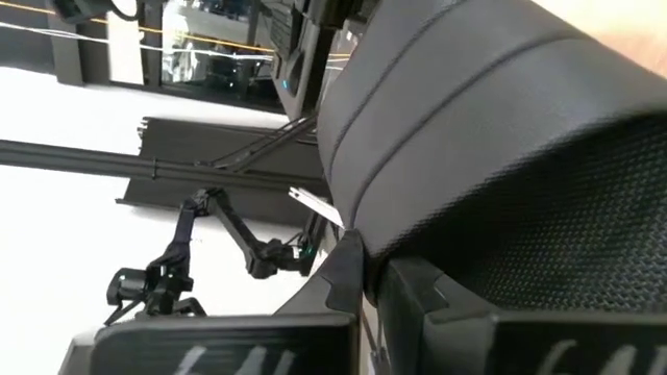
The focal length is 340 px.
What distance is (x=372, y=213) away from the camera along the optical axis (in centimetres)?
10.1

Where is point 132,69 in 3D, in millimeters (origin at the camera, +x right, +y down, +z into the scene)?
(-2021, -1157, 3269)

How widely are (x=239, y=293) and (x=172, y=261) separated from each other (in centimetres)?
255.0

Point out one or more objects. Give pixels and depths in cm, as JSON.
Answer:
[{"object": "ribbed strap", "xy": [458, 94], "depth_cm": 9.1}]

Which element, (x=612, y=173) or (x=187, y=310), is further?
(x=187, y=310)

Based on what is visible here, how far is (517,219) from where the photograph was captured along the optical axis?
10.4 cm

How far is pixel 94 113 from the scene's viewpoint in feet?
10.374

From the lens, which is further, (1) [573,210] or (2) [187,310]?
(2) [187,310]

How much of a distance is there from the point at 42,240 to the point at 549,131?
3630mm

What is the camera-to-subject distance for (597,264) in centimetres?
10.0

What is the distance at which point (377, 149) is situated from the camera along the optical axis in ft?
0.352

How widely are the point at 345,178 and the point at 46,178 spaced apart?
3735 mm

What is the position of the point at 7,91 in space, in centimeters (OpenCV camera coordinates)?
(-294.0, -85.5, 296.7)

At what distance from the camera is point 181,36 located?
3.193 m

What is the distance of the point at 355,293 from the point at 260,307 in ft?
11.032

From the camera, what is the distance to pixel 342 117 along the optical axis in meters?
0.127

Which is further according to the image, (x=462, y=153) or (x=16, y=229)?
(x=16, y=229)

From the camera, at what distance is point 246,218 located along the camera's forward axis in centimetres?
315.5
